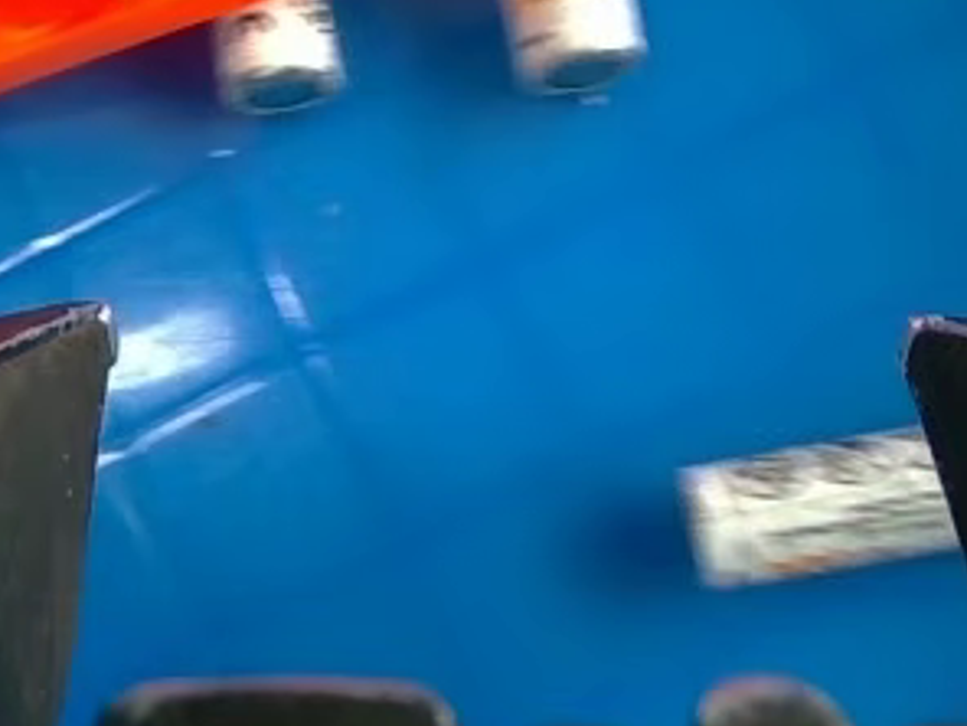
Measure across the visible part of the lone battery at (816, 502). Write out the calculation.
Physical span ≈ 1.3 cm
Endpoints: (807, 447), (827, 570)
Span in the image = √((827 − 807)² + (570 − 447)²) = 125 px
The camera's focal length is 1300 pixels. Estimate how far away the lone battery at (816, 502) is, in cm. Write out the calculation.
Depth = focal length × physical span / span in the image = 1300 × 1.3 / 125 = 13.5 cm
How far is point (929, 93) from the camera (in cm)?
15.5
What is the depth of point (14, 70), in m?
0.153
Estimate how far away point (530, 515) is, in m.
0.150
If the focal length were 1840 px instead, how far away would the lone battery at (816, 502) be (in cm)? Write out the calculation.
Depth = focal length × physical span / span in the image = 1840 × 1.3 / 125 = 19.1 cm
